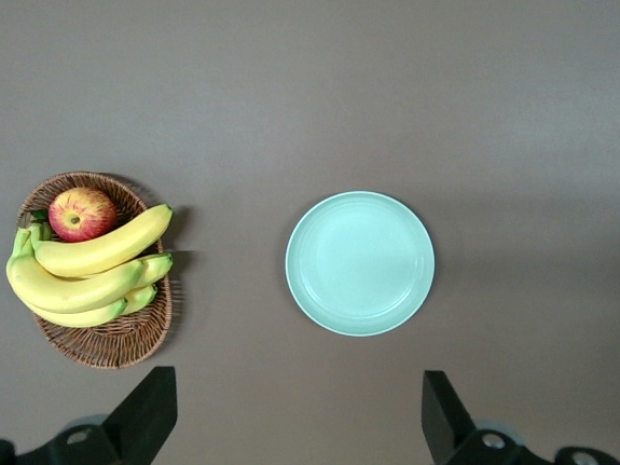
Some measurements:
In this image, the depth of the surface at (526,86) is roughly 0.53 m.
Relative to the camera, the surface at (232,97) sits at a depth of 0.56 m.
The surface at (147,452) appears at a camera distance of 0.13 m.
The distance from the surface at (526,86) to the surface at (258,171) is 0.37 m.
